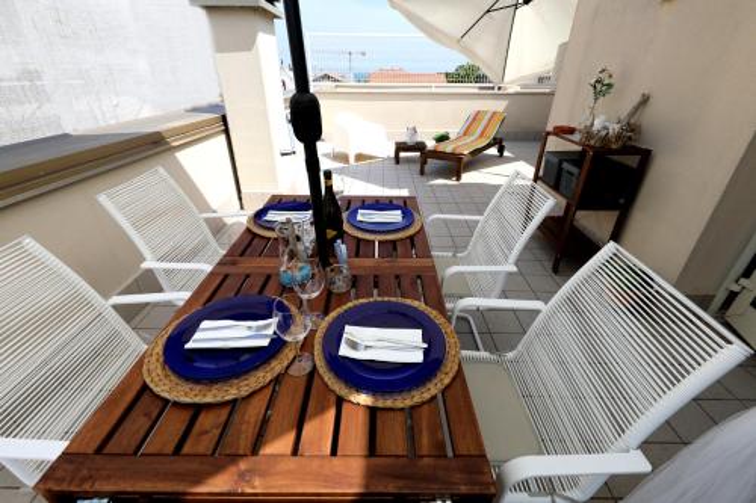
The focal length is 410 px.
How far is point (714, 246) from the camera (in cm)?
189.1
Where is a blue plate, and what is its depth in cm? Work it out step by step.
Position in the image: (219, 357)
Edge pixels: (168, 366), (289, 322)
Apparent span = sqrt((289 - 168)**2 + (366 - 322)**2) = 129 px
True span ~ 29.2 cm
Distance = focal length * true span / apparent span = 410 * 29.2 / 129 = 92.8 cm
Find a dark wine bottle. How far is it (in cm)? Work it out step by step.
Position in the image: (331, 213)
Edge pixels: (327, 169), (333, 253)
Apparent span = sqrt((333 - 327)**2 + (253 - 169)**2) = 84 px
True span ~ 28.7 cm
Distance = focal length * true span / apparent span = 410 * 28.7 / 84 = 140.1 cm
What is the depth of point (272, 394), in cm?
87.6
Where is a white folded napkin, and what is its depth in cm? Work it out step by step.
Position in the image: (232, 334)
Edge pixels: (185, 345), (274, 330)
Apparent span = sqrt((274 - 185)**2 + (345 - 330)**2) = 90 px
True span ~ 21.6 cm
Distance = focal length * true span / apparent span = 410 * 21.6 / 90 = 98.4 cm
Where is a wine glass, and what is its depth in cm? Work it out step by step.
Position in the image: (294, 330)
Edge pixels: (285, 293), (303, 375)
Apparent span = sqrt((303 - 285)**2 + (375 - 293)**2) = 84 px
True span ~ 19.4 cm
Distance = focal length * true span / apparent span = 410 * 19.4 / 84 = 94.7 cm
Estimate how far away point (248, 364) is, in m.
0.908
